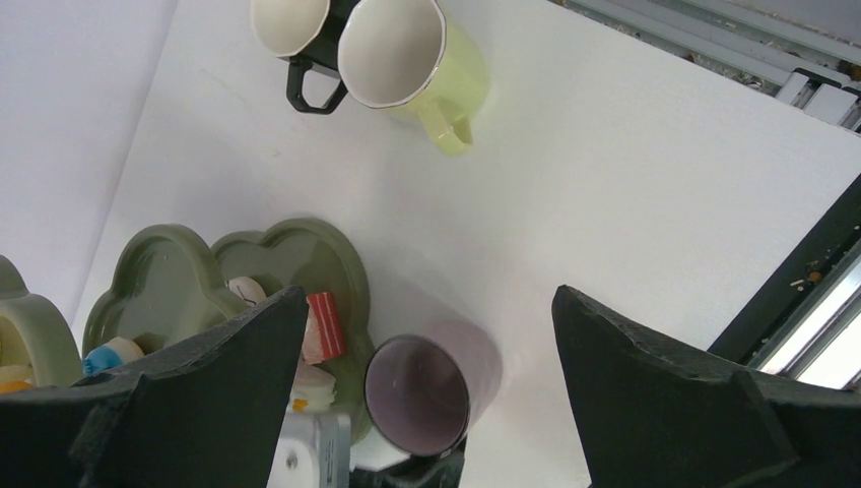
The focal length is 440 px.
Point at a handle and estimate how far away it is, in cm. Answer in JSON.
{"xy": [444, 117], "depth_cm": 29.3}
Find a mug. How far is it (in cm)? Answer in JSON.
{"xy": [410, 63], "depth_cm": 31.8}
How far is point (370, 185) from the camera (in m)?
0.43
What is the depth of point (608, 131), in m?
0.33
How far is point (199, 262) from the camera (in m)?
0.34
